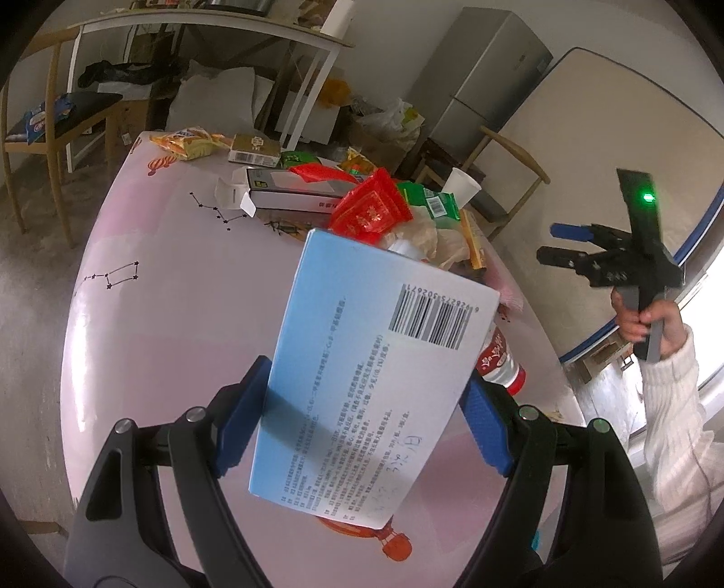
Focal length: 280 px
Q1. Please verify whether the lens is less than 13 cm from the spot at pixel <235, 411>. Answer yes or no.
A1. yes

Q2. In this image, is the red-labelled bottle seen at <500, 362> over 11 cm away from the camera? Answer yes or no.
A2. yes

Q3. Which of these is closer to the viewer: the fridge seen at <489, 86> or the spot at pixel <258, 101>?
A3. the spot at pixel <258, 101>

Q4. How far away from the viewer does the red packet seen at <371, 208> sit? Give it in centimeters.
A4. 27.9 cm

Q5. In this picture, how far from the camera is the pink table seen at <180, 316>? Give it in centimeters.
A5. 17.7 cm

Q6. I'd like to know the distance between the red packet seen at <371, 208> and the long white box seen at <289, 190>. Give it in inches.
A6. 3.4 in

